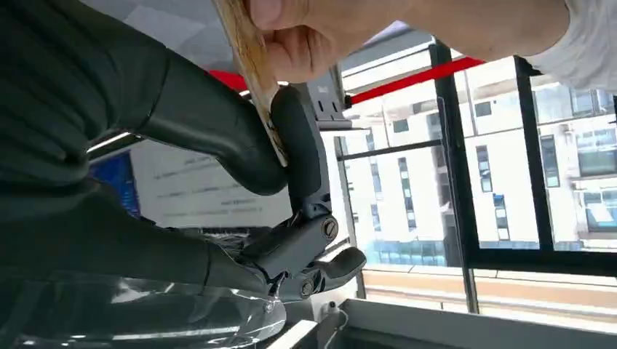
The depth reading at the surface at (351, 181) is fourteen feet.
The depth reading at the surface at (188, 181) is fourteen feet.
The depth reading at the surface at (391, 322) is eleven feet.
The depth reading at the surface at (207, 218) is fourteen feet.
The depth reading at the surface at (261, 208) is twelve feet.
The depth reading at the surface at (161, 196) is sixteen feet.
